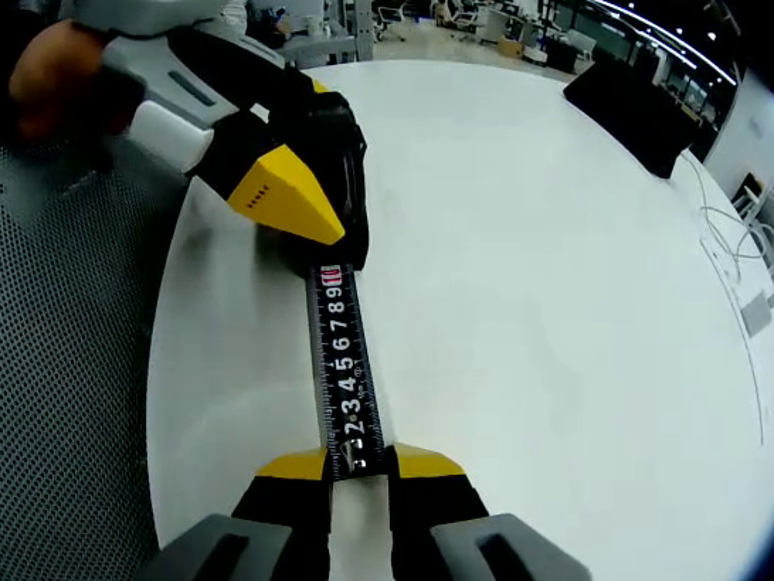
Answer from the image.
- narrower than 5 centimeters, the black tape measure?
- Yes.
- Where along the depth axis is the black tape measure, counting from the camera in centimeters?
- ~12.8 centimeters.
